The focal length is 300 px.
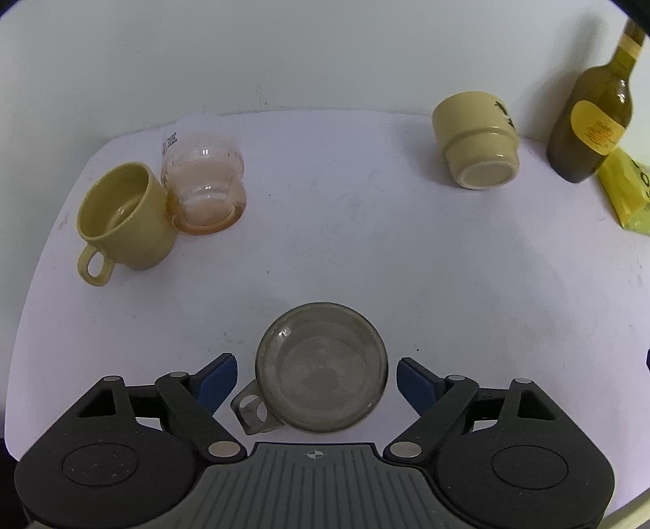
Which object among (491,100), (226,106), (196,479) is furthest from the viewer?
(226,106)

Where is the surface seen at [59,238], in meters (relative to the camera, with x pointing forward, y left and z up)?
(0.307, 0.356, 0.070)

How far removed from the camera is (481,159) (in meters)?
0.232

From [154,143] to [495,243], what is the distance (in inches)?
17.86

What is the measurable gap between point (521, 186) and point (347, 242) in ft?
0.778

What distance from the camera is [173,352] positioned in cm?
23.9

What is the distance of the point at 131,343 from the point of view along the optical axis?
0.244 metres

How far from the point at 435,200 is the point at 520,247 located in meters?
0.104

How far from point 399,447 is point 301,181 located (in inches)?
11.30

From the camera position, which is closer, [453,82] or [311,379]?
[311,379]

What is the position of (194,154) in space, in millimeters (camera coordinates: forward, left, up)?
(237, 108, 119)

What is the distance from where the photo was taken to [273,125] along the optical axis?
1.148 ft

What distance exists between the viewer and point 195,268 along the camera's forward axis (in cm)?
27.1

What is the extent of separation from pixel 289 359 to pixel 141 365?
18.2 centimetres

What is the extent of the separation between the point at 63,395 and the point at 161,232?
0.206 m

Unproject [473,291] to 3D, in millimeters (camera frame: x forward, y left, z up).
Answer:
(246, -139, -2)

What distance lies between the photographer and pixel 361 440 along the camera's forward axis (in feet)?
0.670

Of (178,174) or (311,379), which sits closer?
(311,379)

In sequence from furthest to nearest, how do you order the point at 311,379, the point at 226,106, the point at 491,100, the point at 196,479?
the point at 226,106 → the point at 491,100 → the point at 311,379 → the point at 196,479

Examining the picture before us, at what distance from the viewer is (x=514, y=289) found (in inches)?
9.60

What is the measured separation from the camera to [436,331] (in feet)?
0.770

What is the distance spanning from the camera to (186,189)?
24.1 cm

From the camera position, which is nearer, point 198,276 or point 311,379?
point 311,379
